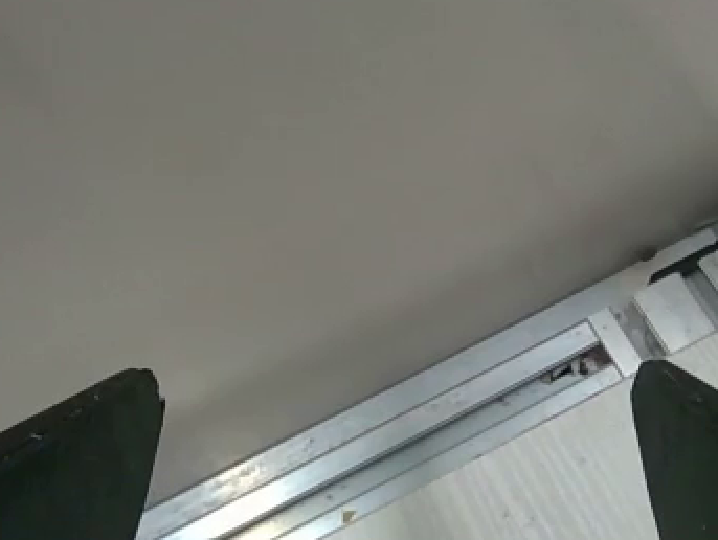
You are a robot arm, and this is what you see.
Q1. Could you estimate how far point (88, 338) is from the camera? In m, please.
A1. Maybe 0.202 m.

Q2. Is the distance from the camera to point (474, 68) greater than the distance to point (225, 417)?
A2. No.

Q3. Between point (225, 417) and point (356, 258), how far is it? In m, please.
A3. Looks like 0.075 m.

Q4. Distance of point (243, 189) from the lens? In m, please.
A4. I'd estimate 0.182 m.

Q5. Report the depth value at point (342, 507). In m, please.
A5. That's 0.270 m.

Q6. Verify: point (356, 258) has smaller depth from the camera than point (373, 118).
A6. No.

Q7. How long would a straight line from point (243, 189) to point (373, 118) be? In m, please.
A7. My estimate is 0.032 m.

